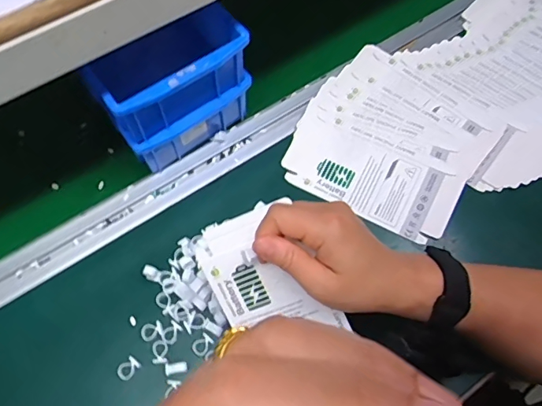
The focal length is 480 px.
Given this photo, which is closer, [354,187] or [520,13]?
[354,187]

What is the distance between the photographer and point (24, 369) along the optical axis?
433 millimetres

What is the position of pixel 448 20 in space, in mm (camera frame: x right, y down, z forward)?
(221, -227, 593)

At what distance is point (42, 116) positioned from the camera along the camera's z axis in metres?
0.513

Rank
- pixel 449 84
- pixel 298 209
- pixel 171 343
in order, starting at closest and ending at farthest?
1. pixel 298 209
2. pixel 171 343
3. pixel 449 84

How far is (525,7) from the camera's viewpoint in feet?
1.836

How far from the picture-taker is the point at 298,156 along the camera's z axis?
49.2cm

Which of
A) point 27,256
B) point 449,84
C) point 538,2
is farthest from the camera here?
point 538,2

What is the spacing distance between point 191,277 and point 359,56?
1.000 ft

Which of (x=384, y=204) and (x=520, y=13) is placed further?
(x=520, y=13)

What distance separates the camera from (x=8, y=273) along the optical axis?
1.475 ft

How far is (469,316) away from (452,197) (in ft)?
0.496

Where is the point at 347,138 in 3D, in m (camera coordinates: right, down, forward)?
(0.080, -0.067, 0.494)

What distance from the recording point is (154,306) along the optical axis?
425 millimetres

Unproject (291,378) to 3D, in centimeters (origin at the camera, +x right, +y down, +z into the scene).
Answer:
(0.4, 3.5, 9.5)

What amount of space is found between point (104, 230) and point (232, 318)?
0.560ft

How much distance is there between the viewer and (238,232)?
36.6 cm

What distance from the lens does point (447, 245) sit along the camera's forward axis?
0.467 meters

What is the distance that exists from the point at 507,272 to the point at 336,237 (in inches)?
6.31

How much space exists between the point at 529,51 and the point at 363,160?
0.761ft

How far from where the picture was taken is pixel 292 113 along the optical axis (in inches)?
20.84

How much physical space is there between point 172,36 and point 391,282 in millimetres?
307

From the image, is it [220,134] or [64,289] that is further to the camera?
[220,134]
